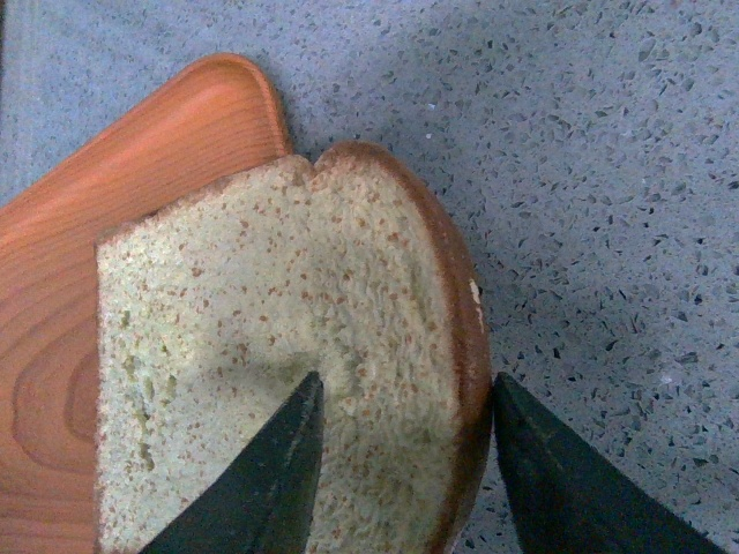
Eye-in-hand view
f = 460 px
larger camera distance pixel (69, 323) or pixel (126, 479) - Pixel (69, 323)
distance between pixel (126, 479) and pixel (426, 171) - 5.4 inches
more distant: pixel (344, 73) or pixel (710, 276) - Pixel (344, 73)
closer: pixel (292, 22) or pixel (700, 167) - Pixel (700, 167)
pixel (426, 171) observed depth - 5.5 inches
